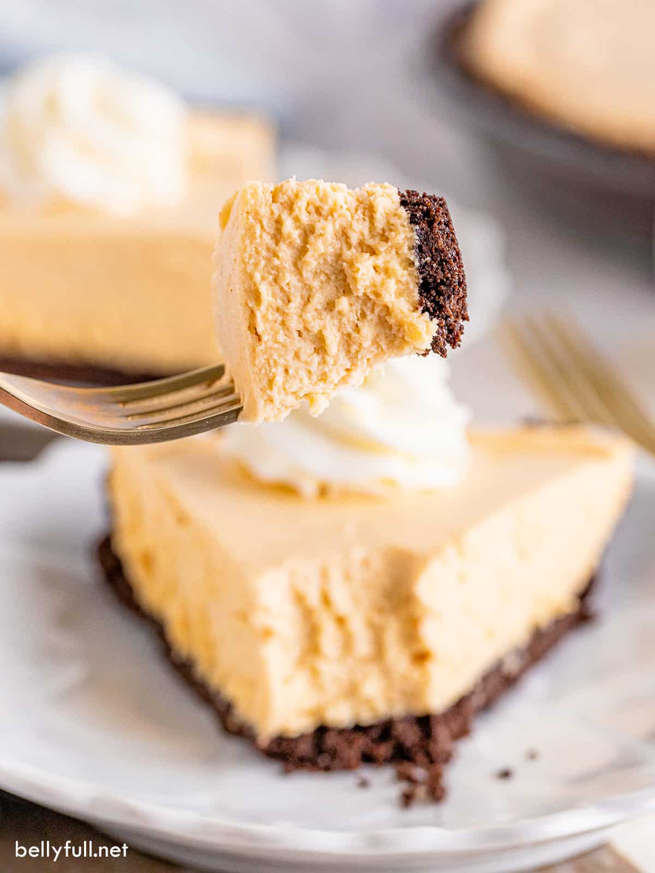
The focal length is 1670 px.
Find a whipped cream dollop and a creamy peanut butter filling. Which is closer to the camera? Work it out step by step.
Whipped cream dollop: at (366, 436), depth: about 34.8 cm
Creamy peanut butter filling: at (314, 291), depth: about 27.2 cm
Comparison: 27.2 < 34.8
Closer: creamy peanut butter filling
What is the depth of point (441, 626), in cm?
33.3
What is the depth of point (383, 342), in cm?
27.3
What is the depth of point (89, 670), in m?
0.35
